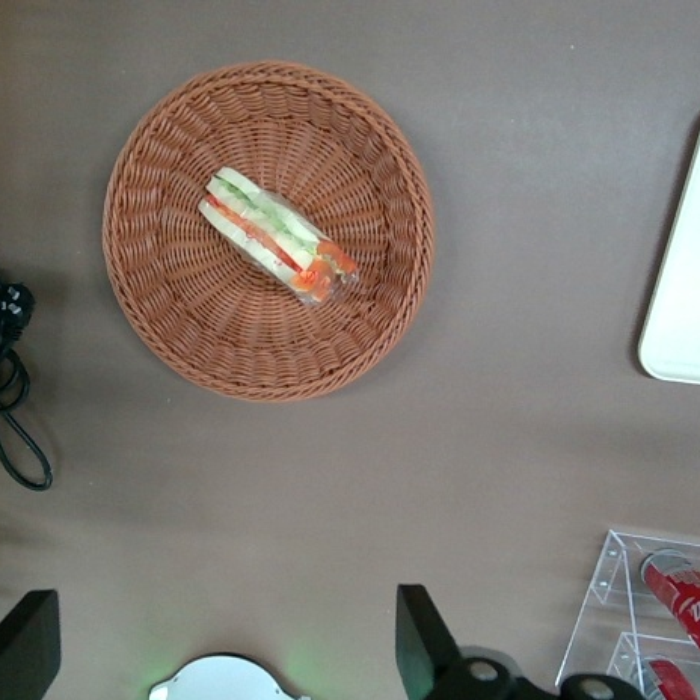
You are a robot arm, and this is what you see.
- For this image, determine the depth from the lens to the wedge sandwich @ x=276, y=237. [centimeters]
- 48 cm.
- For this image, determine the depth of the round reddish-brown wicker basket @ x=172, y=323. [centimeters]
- 56 cm.
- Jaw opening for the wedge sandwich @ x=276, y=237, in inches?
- 2 in.
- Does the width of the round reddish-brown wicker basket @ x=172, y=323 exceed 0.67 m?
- No.
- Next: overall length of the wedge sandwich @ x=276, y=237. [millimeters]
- 146 mm.
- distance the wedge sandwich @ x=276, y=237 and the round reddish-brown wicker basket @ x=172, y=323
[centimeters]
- 15 cm.
